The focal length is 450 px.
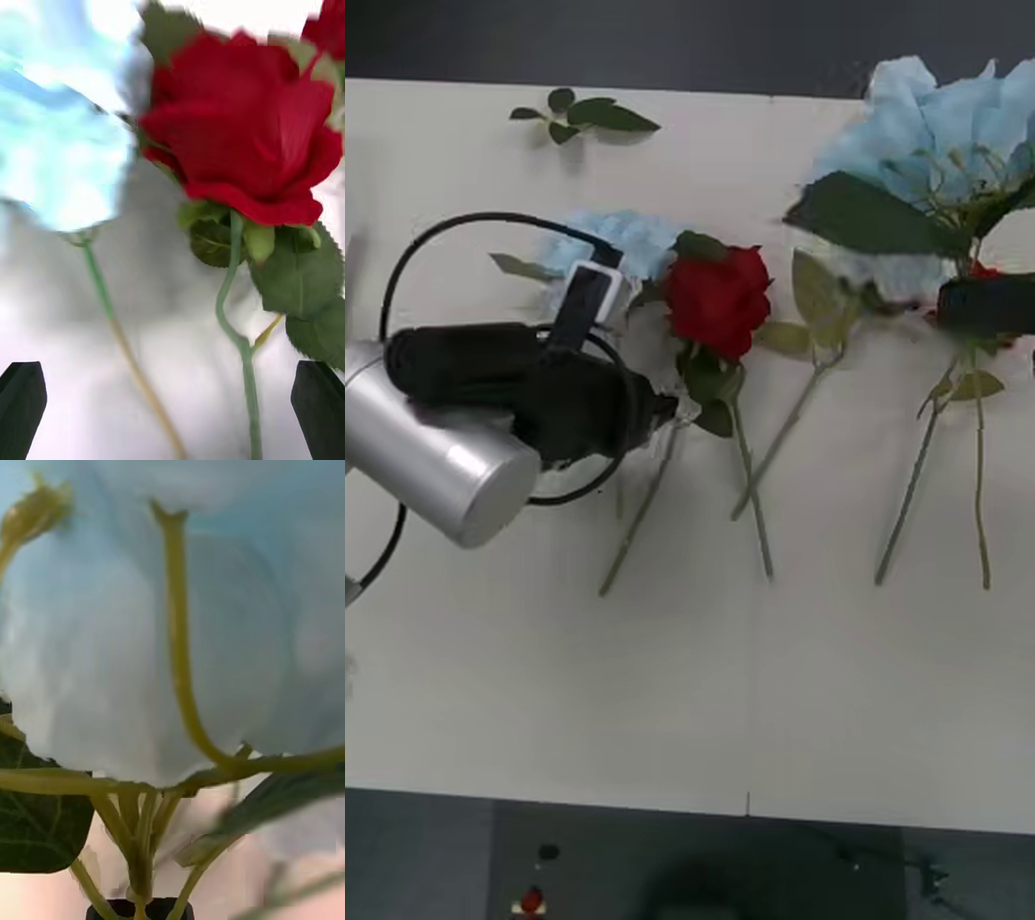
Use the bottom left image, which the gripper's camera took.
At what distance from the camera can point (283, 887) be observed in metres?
0.35

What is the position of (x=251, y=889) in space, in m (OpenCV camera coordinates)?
(0.063, 0.161, 0.361)

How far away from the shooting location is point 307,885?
13.35 inches

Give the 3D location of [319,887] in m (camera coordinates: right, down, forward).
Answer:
(0.107, 0.145, 0.334)

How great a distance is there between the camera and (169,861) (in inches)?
16.36

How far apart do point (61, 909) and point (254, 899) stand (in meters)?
0.23

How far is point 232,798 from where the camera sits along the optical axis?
0.41 meters

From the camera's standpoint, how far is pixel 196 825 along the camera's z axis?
419mm

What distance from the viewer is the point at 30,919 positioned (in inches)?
19.25

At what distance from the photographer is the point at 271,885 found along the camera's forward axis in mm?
354

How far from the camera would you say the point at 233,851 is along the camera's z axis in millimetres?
386

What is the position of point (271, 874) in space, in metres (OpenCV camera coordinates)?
(0.077, 0.146, 0.358)

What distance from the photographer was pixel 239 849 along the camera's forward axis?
38.3cm
